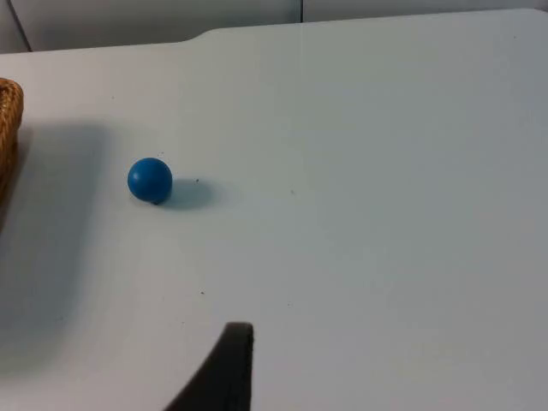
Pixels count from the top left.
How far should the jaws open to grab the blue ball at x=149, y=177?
The blue ball at x=149, y=177: about 4.0 cm.
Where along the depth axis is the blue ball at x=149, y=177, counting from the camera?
It's roughly 48.8 cm from the lens.
